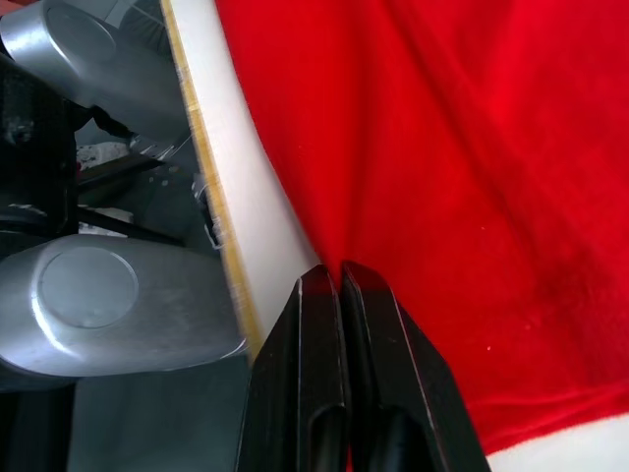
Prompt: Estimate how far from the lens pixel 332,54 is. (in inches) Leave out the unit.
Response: 5.1

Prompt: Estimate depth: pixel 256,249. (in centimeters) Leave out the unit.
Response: 10.7

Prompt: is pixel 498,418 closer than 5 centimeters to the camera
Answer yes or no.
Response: no

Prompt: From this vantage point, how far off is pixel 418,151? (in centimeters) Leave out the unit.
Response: 10.9

